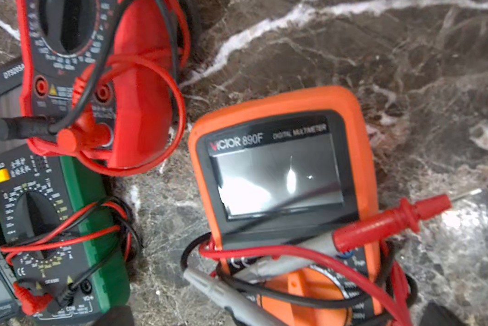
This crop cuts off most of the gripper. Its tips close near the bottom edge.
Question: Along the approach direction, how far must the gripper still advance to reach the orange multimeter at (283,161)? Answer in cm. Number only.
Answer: 5.9

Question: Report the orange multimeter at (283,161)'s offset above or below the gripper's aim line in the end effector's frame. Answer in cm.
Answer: up: 2.1

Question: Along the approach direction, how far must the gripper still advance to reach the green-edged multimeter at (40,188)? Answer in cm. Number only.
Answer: 10.5

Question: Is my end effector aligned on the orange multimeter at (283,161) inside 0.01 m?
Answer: nope

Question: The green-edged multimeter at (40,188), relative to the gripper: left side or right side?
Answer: left

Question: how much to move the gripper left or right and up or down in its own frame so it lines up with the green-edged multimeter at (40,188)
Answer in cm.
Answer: left: 15.4, down: 2.4

